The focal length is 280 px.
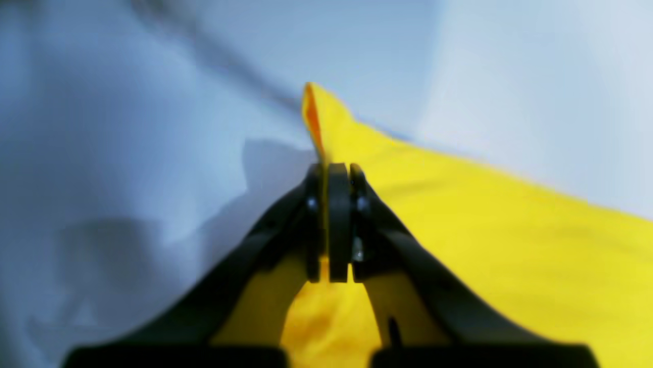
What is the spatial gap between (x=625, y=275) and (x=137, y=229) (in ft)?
1.11

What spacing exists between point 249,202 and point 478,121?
0.584 feet

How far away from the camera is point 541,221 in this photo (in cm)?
19.8

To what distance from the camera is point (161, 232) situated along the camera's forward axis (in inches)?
6.45

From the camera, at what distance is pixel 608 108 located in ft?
0.76

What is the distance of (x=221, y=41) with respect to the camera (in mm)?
193

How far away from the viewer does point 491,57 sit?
225mm

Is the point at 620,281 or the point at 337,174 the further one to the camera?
the point at 620,281

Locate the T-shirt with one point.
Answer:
[510,229]

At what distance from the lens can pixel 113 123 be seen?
0.567ft

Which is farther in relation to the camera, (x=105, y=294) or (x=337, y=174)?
(x=105, y=294)

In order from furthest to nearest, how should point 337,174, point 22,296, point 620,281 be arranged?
point 620,281, point 22,296, point 337,174

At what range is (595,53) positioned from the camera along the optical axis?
24.2cm

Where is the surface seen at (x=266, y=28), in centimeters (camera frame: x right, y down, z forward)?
(-4.7, -11.5, 20.0)

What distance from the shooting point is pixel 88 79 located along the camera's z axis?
0.577 feet

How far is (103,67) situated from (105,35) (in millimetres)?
24

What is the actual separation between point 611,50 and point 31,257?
461 millimetres

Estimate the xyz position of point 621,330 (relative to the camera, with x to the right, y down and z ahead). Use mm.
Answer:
(208, 103, 194)
